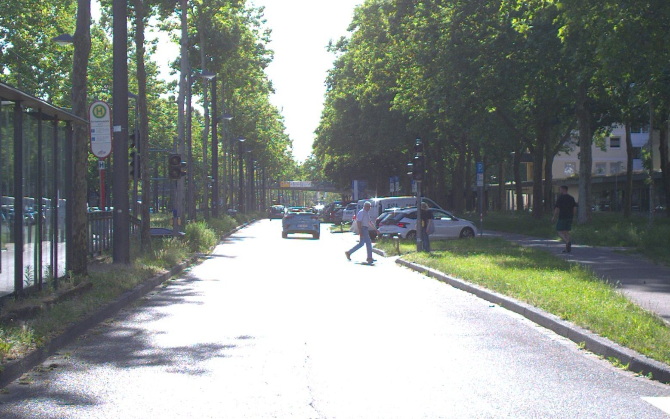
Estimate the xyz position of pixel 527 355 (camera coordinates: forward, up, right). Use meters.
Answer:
(15.23, -1.49, 1.99)

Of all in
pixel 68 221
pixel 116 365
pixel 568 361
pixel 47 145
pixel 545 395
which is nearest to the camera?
pixel 545 395

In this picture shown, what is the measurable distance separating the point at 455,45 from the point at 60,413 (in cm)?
5213

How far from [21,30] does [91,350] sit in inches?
2423

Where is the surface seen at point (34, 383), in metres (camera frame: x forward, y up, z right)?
(12.23, -1.44, -2.50)

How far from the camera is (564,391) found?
40.7 ft

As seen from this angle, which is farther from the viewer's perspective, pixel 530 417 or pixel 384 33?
pixel 384 33

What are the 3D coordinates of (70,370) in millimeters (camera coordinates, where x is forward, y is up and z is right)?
(13248, -1440, -2381)

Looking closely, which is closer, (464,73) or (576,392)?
(576,392)

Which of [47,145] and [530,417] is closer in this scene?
[530,417]

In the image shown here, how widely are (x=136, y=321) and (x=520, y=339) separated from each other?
507cm

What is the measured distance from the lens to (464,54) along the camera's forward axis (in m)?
61.4

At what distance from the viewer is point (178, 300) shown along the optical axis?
73.2 ft

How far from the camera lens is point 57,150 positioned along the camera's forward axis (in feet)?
61.6

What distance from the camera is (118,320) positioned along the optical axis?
1851 centimetres

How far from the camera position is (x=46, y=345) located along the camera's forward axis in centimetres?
1394

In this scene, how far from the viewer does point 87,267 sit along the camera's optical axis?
23341 mm

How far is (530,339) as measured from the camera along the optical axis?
1677 centimetres

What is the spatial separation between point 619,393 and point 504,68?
176 ft

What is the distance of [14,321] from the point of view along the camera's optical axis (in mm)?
14613

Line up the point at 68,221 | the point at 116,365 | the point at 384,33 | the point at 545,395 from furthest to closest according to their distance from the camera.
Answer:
the point at 384,33, the point at 68,221, the point at 116,365, the point at 545,395

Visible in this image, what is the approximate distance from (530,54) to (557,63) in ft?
17.3

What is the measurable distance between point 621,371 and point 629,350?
669 millimetres
